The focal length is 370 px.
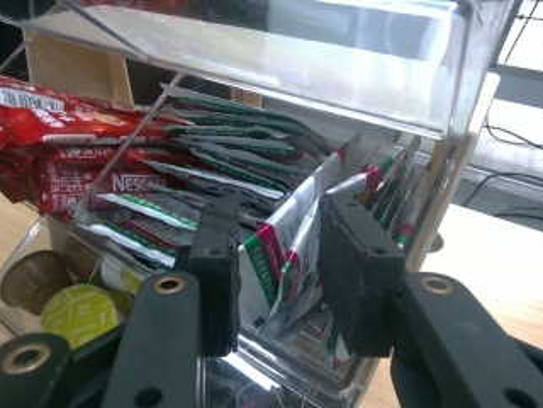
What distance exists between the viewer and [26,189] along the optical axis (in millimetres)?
159

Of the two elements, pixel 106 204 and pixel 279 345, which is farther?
pixel 106 204

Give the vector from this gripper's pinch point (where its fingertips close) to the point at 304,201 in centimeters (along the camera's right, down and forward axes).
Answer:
(1.1, -0.7, 3.5)

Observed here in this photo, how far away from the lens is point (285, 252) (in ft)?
0.483

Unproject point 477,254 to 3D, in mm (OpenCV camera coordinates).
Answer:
(231, 56, 428)

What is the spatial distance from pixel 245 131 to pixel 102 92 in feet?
0.604

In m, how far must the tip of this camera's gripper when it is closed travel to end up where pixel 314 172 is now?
0.047

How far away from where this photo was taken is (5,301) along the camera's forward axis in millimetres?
268

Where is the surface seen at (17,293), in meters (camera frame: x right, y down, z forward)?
(-0.195, 0.069, 0.270)

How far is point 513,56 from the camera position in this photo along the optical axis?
1.688 metres

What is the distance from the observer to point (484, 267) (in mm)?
413

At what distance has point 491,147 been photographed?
185.0 cm

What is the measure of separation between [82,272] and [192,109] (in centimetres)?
19.0

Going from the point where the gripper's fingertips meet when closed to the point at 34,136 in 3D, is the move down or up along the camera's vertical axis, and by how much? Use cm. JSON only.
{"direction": "up", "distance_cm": 3.2}

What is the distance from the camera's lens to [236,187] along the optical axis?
0.167 meters

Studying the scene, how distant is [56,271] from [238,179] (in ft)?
0.645

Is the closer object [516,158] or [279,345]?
[279,345]

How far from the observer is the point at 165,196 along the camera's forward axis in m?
0.172

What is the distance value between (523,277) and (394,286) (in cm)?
41.2

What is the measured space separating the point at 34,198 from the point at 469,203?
169.6 cm

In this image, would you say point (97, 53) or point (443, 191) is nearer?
point (443, 191)

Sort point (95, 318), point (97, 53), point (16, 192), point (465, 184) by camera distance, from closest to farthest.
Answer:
point (16, 192) < point (95, 318) < point (97, 53) < point (465, 184)

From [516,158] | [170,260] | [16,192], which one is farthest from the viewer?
[516,158]

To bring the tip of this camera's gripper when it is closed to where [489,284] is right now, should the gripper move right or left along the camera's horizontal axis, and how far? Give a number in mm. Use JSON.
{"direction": "right", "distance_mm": 224}

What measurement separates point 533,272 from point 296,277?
38.9cm

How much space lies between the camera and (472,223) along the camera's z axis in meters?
0.468

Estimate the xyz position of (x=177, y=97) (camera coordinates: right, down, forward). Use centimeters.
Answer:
(-4.7, -5.2, 17.9)
